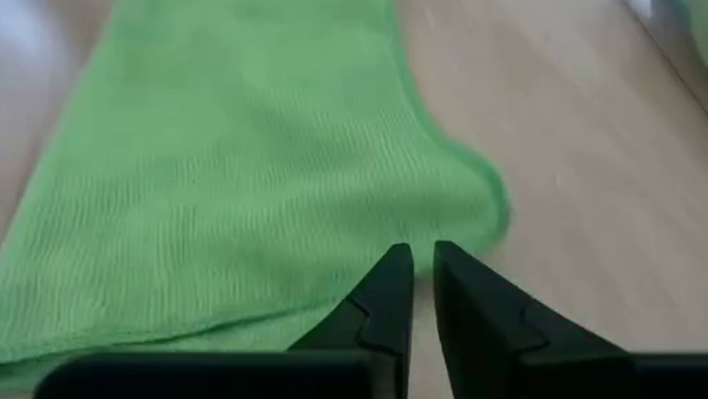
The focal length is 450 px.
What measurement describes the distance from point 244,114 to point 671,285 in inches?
6.60

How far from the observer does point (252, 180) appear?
16.7 centimetres

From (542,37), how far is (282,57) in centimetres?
13.0

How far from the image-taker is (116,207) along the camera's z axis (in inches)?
6.50

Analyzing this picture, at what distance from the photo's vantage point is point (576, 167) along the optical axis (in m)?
0.17

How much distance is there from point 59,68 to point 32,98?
0.075ft

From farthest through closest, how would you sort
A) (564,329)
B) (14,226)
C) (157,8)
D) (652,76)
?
(157,8) → (652,76) → (14,226) → (564,329)

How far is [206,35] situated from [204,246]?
0.12 m

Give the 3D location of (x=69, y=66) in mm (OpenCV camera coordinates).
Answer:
(-145, -68, 231)

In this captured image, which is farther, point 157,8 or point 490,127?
point 157,8

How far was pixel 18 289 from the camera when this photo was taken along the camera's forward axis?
14.6 centimetres

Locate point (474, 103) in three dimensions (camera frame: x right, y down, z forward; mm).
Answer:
(54, -42, 193)

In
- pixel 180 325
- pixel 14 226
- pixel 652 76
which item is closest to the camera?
pixel 180 325

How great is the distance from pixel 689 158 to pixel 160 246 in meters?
0.20

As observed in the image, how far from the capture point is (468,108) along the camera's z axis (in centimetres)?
19.2

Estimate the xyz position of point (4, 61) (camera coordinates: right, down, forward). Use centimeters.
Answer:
(-18.3, -7.2, 23.8)

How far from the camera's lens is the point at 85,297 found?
5.67 inches

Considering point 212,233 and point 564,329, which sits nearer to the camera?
point 564,329

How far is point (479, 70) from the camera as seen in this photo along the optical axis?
20.6 centimetres

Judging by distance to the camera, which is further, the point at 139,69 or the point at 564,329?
the point at 139,69

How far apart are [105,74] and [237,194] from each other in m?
0.10

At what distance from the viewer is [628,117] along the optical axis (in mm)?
181

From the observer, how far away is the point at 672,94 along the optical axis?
0.614 ft
